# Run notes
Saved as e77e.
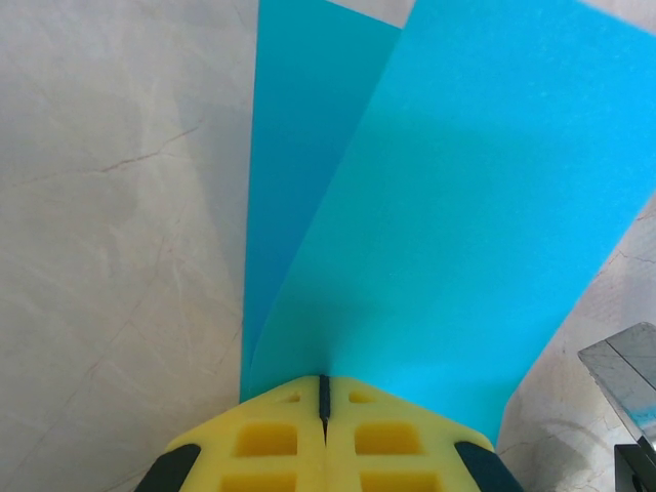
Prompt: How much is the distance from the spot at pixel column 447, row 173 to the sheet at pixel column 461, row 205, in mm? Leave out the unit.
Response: 10

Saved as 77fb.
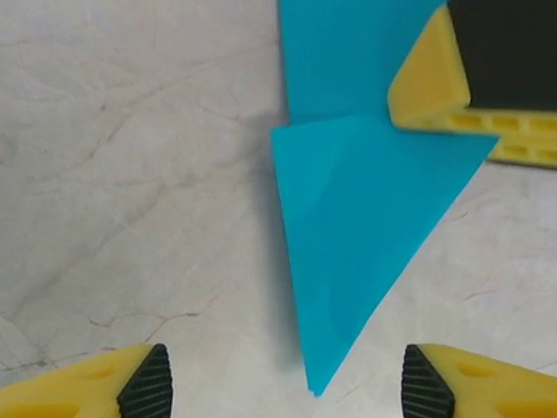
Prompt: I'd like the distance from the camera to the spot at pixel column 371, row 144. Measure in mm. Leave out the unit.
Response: 186

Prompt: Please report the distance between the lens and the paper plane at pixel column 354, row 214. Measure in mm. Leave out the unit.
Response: 185

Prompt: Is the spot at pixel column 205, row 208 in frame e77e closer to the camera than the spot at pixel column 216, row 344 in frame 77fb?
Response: Yep.

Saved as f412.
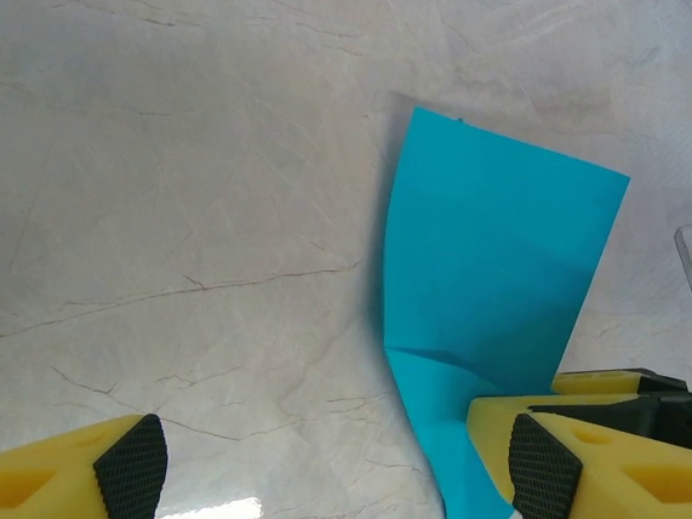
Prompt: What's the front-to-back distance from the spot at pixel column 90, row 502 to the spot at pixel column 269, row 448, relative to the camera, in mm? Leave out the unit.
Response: 94

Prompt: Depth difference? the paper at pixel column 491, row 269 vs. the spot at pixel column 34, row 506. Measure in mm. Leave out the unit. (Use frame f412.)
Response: 146

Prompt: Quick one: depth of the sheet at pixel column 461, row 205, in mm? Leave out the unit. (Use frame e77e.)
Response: 103

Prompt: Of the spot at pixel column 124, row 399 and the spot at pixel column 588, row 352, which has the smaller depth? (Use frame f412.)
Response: spot at pixel column 124, row 399

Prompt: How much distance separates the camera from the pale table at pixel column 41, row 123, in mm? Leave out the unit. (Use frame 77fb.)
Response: 178

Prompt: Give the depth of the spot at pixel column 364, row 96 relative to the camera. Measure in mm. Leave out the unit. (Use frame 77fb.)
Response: 196

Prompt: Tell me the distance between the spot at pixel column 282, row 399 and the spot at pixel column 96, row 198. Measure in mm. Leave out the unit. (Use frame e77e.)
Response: 49

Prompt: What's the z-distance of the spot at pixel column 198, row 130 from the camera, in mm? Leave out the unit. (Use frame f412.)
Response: 146

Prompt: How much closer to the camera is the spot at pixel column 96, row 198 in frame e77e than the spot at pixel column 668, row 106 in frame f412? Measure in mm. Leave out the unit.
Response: 310

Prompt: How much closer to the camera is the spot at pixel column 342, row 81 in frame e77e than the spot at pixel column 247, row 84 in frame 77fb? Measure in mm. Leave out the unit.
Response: 124

